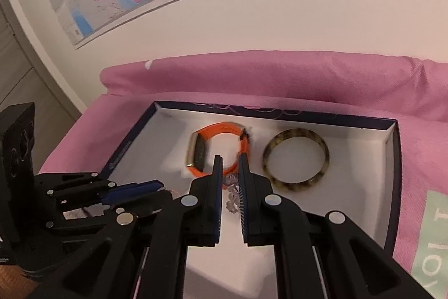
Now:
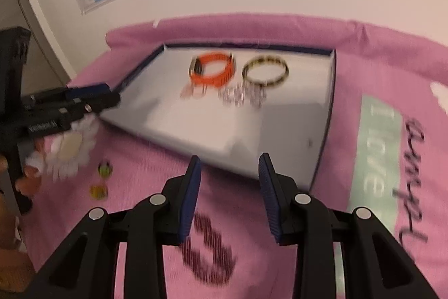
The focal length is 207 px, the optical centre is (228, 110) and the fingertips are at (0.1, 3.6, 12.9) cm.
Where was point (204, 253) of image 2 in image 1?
out of view
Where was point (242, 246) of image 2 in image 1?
out of view
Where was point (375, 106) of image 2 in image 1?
[440, 210]
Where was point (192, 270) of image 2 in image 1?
out of view
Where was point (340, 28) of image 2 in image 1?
[393, 71]
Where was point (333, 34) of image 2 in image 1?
[384, 80]
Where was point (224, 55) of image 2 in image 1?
[235, 128]
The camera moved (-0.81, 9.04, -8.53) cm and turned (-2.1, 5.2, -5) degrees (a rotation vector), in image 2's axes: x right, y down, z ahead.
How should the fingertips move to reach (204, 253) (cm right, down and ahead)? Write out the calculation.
In image 1: out of view, so can't triangulate
Depth ≈ 13.5 cm
Right of the camera ≈ -2.0 cm
Down from the camera ≈ 11.4 cm
Offset = (right, down, depth) - fingertips = (-2.0, 11.4, 13.5) - (0.1, 3.6, 12.9) = (-2.1, 7.8, 0.6) cm
Is that point where the fingertips would close? no
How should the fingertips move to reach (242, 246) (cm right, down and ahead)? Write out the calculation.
In image 1: out of view, so can't triangulate
Depth ≈ 13.4 cm
Right of the camera ≈ 1.1 cm
Down from the camera ≈ 10.5 cm
Offset = (right, down, depth) - fingertips = (1.1, 10.5, 13.4) - (0.1, 3.6, 12.9) = (1.0, 6.9, 0.5) cm
Is that point where the fingertips would close? no
